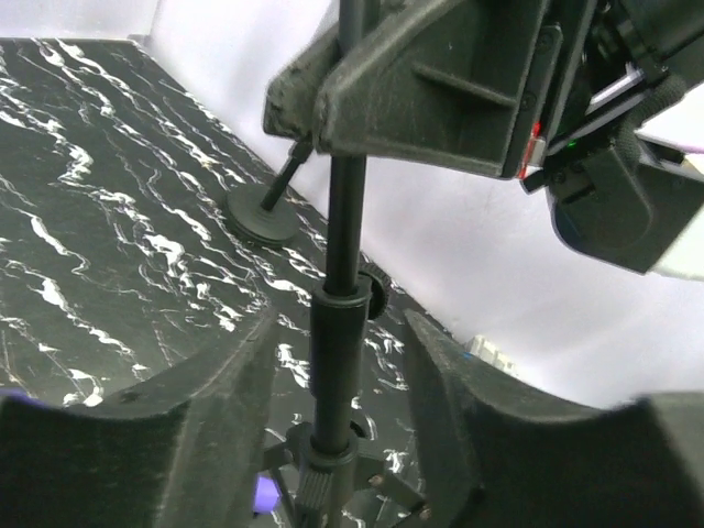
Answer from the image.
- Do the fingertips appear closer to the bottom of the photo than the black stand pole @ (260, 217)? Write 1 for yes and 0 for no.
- 1
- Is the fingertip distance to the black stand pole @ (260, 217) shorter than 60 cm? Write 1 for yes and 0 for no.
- 1
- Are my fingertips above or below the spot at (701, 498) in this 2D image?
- above
